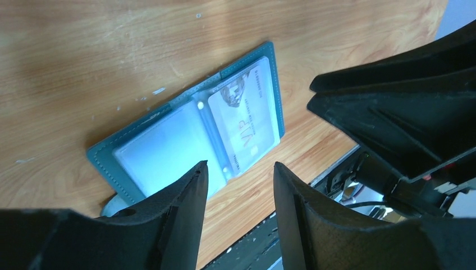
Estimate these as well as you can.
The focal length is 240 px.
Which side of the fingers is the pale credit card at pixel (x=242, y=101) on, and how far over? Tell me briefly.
It comes to 0.1 cm to the right.
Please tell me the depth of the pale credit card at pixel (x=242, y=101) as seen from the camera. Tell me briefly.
I'd say 19.5 cm.
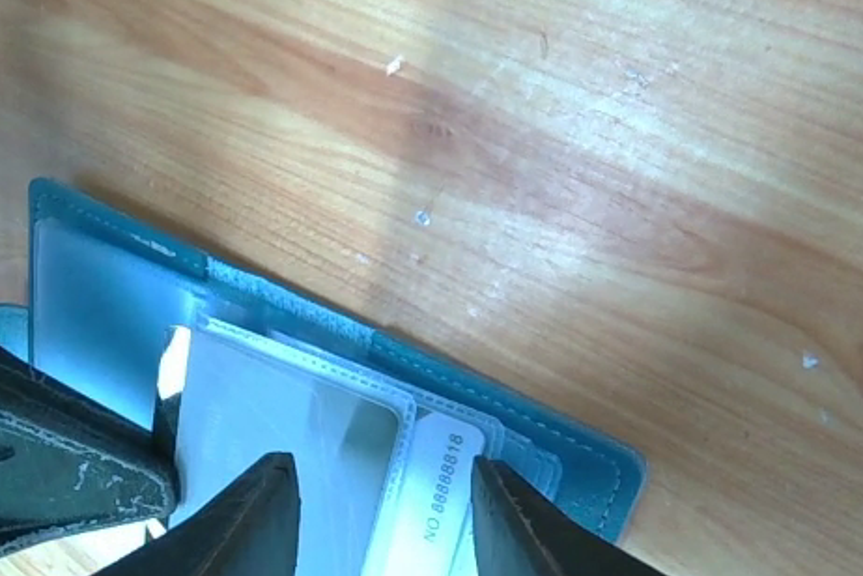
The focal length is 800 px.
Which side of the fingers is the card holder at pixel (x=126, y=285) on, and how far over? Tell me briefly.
It comes to 5.7 cm to the left.
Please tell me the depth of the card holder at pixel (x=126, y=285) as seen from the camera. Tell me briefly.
I'd say 18.7 cm.
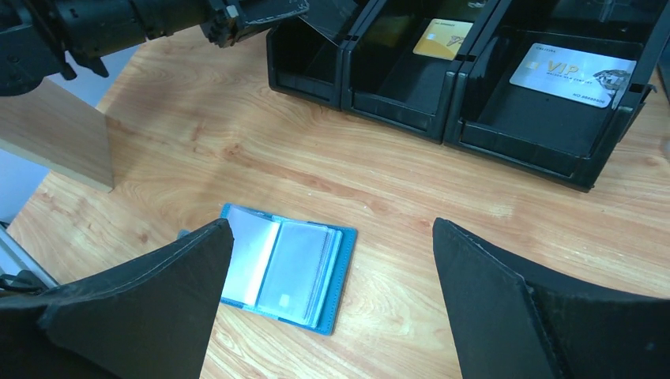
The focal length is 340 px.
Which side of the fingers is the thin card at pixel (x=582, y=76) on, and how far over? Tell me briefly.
It comes to 23.9 cm to the right.
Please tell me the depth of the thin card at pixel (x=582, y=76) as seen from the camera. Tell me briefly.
I'd say 31.2 cm.
